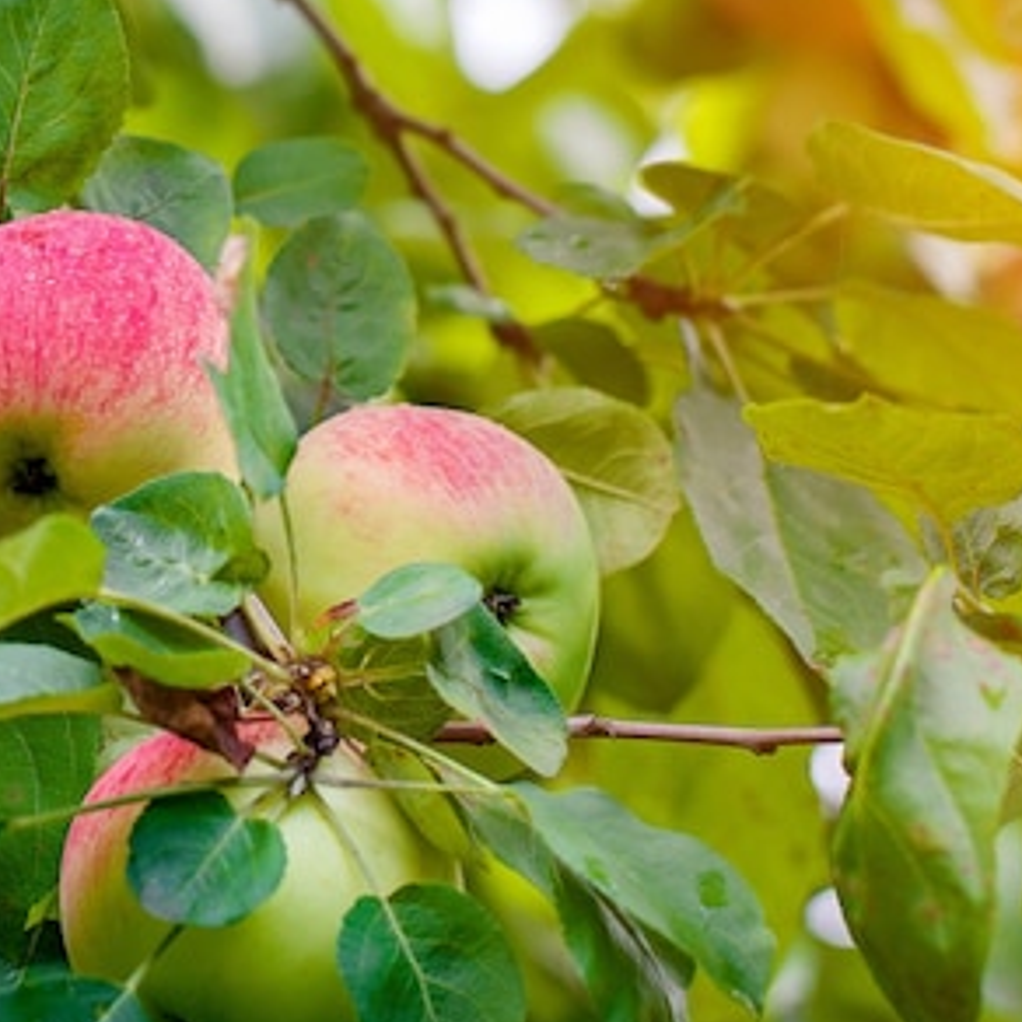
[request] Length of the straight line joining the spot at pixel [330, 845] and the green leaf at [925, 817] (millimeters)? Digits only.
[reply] 117
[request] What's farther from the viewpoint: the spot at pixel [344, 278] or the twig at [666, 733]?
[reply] spot at pixel [344, 278]
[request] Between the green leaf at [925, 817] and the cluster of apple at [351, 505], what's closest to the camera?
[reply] green leaf
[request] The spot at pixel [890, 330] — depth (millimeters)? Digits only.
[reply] 880
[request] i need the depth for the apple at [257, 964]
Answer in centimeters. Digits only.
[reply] 64.2
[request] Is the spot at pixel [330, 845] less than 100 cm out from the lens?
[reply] yes
